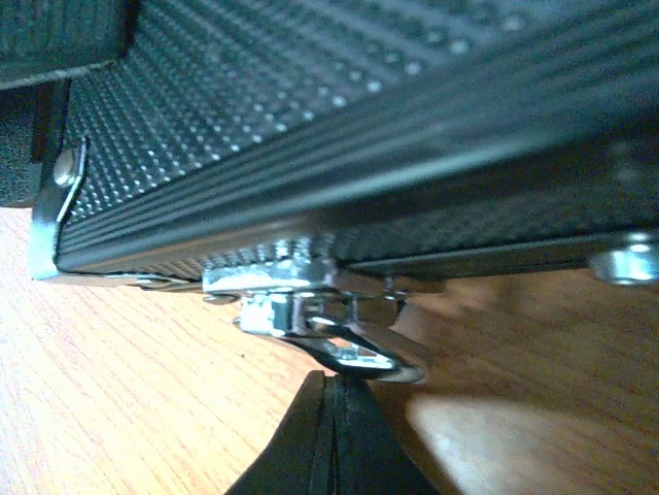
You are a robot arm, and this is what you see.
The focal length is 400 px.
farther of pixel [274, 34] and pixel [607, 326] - pixel [607, 326]
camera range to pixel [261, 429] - 11.8 centimetres
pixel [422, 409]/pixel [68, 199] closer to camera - pixel [68, 199]
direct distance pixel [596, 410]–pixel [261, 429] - 8.7 centimetres
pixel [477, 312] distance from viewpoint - 8.2 centimetres
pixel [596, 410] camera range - 6.7 centimetres
